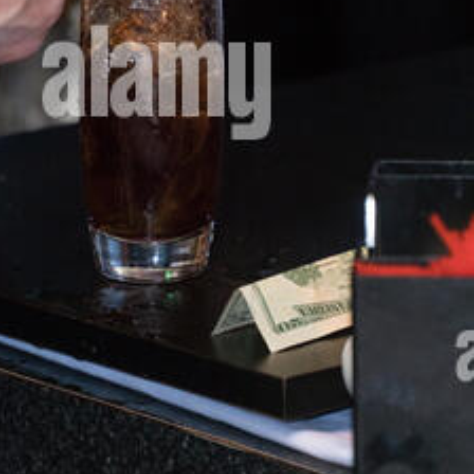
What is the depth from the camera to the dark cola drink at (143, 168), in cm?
100.5
